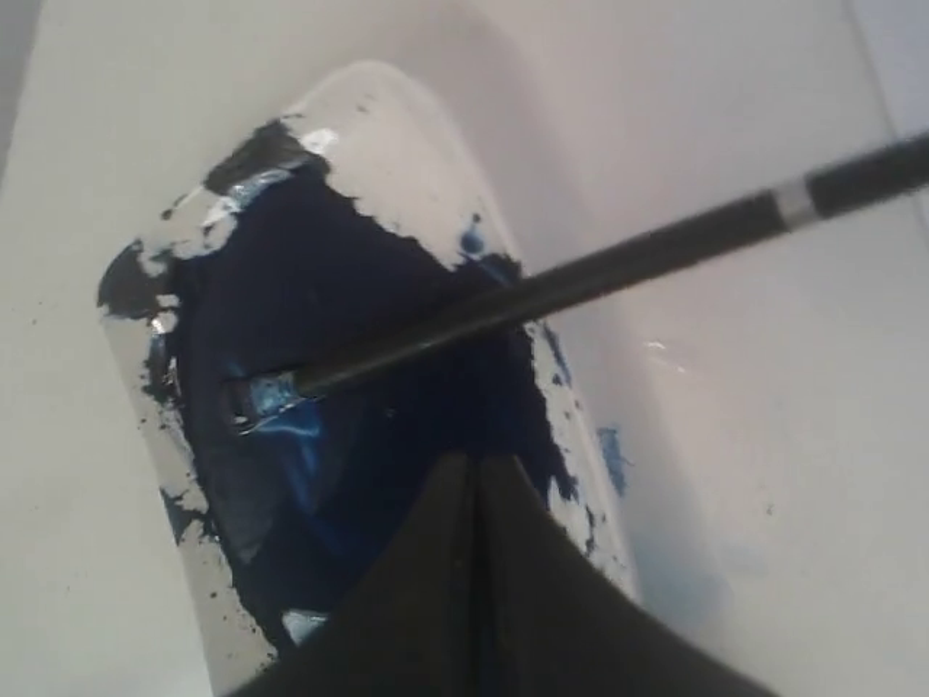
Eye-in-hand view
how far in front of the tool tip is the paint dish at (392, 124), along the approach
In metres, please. Measured along the approach axis, the fingertips are short of the paint dish at (392, 124) by 0.13 m.
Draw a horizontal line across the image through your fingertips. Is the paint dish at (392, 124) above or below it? In the image, the paint dish at (392, 124) is above the fingertips.
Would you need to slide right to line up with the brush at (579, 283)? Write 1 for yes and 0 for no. 1
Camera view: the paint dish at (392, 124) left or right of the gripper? Compared with the jaws, the paint dish at (392, 124) is off to the left.
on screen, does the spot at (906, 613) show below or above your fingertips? The spot at (906, 613) appears below the fingertips in the image.
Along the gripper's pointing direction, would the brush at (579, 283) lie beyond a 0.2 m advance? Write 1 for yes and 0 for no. 0
